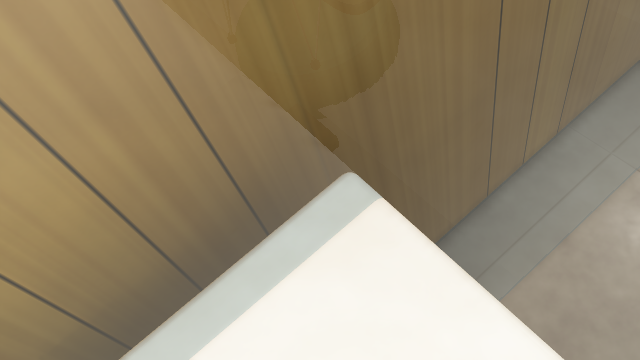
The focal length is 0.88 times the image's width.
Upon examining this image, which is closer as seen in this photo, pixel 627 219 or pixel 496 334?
pixel 496 334

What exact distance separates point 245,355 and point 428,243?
219mm

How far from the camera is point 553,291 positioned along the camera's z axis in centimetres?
138.4

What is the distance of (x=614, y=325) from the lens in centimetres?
131.6

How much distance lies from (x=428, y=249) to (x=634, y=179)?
115.2 centimetres

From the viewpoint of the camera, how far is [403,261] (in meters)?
0.587

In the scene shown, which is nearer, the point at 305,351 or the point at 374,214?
the point at 305,351

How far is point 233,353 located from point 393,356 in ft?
0.529

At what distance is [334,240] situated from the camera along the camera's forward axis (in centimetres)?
61.6

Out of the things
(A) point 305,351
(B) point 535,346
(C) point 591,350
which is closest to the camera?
(B) point 535,346

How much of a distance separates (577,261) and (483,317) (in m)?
0.998

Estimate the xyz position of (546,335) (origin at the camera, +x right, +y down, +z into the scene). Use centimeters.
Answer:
(53.3, 36.6, 133.5)

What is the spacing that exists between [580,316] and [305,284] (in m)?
0.999

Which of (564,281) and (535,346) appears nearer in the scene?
(535,346)

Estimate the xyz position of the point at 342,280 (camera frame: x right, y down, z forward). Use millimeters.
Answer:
(23, 104, 590)

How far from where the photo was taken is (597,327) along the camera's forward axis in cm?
132.1

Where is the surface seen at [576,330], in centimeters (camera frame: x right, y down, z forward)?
(60.0, 35.2, 132.7)

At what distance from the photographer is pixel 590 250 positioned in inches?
55.81

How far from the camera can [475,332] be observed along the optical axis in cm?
53.5

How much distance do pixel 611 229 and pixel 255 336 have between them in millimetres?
1174

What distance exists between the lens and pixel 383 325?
0.556 metres

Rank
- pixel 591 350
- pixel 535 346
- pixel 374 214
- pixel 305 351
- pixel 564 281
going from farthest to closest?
pixel 564 281, pixel 591 350, pixel 374 214, pixel 305 351, pixel 535 346

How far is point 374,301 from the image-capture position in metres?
0.571
